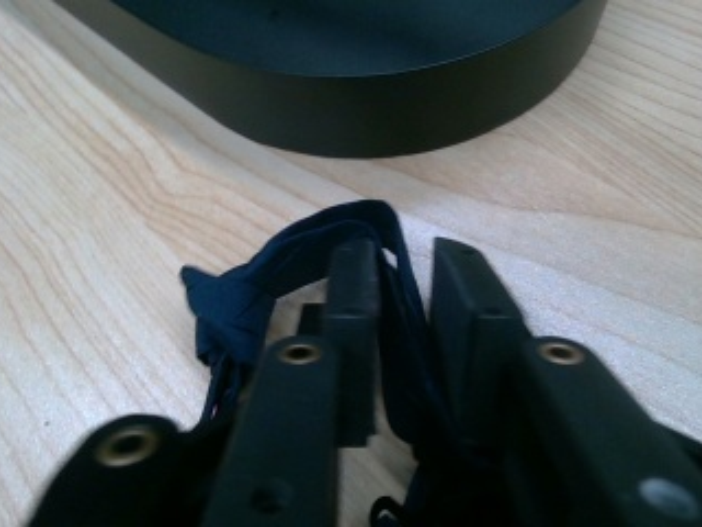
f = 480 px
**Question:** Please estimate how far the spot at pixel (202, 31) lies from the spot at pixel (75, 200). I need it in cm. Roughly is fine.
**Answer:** around 7 cm

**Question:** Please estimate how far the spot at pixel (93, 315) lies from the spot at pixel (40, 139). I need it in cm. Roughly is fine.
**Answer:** around 7 cm

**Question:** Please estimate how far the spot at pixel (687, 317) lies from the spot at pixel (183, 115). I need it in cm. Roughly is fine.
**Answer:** around 15 cm

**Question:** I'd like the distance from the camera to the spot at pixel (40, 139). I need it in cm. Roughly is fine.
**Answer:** around 15 cm

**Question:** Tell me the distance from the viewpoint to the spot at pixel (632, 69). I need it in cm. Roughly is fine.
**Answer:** around 14 cm

